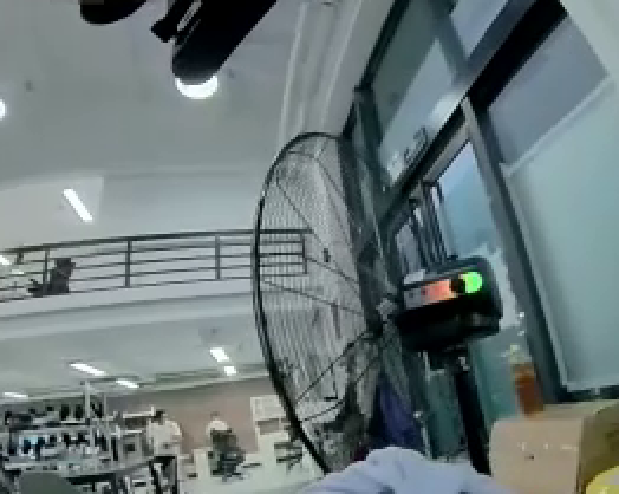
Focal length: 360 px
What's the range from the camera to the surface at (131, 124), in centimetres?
495.6 cm
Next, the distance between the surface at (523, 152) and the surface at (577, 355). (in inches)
43.5 in
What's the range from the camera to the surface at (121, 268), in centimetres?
496.7 cm
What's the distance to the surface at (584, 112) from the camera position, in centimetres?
124.8 cm
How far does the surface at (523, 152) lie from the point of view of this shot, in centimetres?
166.8 cm
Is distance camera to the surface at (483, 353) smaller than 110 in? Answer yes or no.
yes
